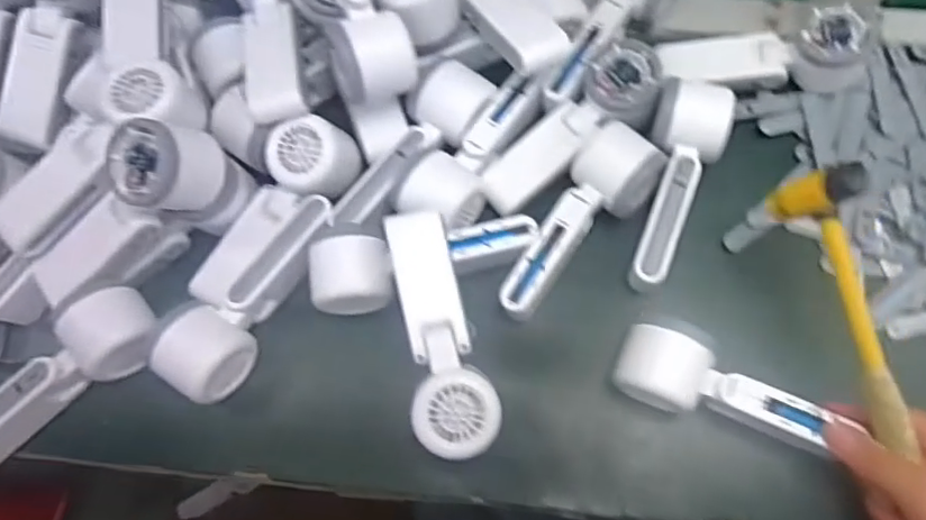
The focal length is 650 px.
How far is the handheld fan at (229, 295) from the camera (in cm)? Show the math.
Opposite edges: (320, 196), (191, 402)
Real span: about 18.0 cm
Span in the image = sqrt((320 - 191)^2 + (402 - 196)^2) = 243 px
Depth = focal length * real span / span in the image = 650 * 18.0 / 243 = 48.1 cm
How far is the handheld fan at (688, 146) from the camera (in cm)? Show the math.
Opposite edges: (706, 82), (638, 289)
Real span: about 16.4 cm
Span in the image = sqrt((706 - 638)^2 + (289 - 82)^2) = 218 px
Depth = focal length * real span / span in the image = 650 * 16.4 / 218 = 48.9 cm
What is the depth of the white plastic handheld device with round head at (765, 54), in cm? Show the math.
Opposite edges: (665, 77), (874, 30)
Real span: about 17.0 cm
Span in the image = sqrt((874 - 665)^2 + (77 - 30)^2) = 214 px
Depth = focal length * real span / span in the image = 650 * 17.0 / 214 = 51.6 cm
